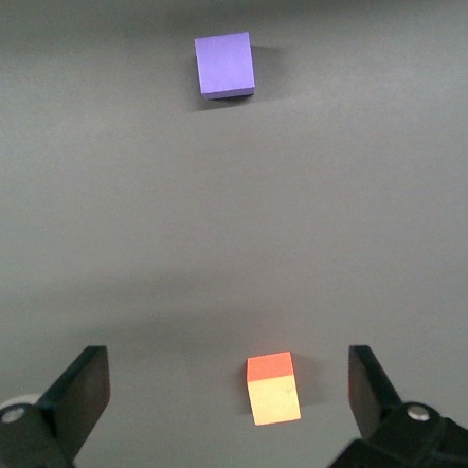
1. Estimate the camera's range to the purple block at (225, 55).
0.459m
2. More than 0.1m wide: is that true of the cube at (271, 383)? Write 1 for yes and 0 for no.
0
3. If you stretched a string from the cube at (271, 383) straight to the purple block at (225, 55), how long would it be?
0.402m
4. Can u tell how long the cube at (271, 383) is
0.084m
5. Estimate the distance between the camera and the cube at (271, 383).
0.519m
